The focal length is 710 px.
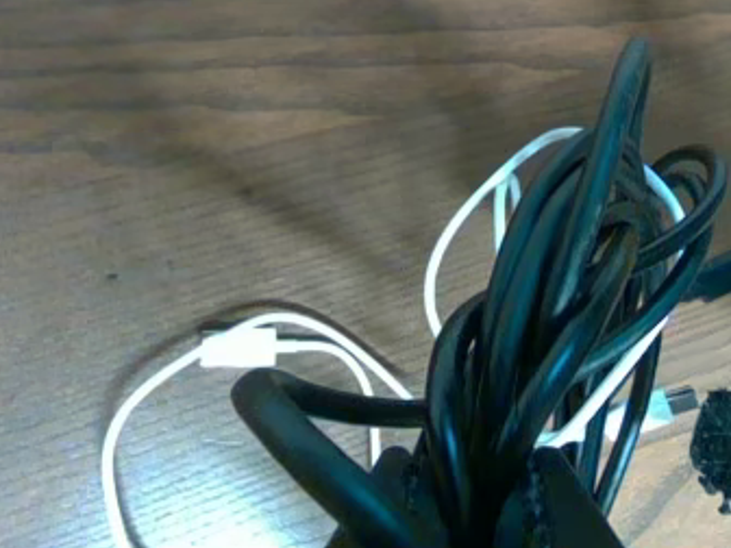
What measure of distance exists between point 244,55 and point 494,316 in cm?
21.6

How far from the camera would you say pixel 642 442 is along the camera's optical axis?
12.37 inches

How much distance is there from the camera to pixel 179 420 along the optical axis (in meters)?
0.27

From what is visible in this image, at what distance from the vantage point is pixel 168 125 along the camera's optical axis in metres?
0.27

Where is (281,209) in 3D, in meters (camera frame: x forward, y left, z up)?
(0.280, 0.031, 0.025)

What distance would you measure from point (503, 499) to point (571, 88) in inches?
10.90

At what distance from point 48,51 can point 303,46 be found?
0.294 feet

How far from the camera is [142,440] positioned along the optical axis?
0.863ft

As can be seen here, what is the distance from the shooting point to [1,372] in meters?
0.25

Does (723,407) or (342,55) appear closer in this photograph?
(723,407)

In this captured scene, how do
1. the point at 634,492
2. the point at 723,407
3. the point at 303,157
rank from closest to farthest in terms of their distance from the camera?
1. the point at 723,407
2. the point at 303,157
3. the point at 634,492

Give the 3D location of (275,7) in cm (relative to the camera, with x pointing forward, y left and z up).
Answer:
(28.5, 3.5, 10.6)

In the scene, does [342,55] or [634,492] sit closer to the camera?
[342,55]

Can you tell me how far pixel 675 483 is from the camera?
1.039ft

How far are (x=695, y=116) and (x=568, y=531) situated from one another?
32.3 cm

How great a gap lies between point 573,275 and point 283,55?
0.22m

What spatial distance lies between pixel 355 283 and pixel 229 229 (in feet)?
0.17

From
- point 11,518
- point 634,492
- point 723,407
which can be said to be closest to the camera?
point 723,407

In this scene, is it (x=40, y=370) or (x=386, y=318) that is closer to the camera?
(x=40, y=370)

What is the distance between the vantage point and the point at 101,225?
0.867ft

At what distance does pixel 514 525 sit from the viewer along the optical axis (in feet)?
0.23

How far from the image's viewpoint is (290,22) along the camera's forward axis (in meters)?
0.29

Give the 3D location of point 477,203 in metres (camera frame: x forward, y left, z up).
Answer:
(0.300, -0.049, 0.031)
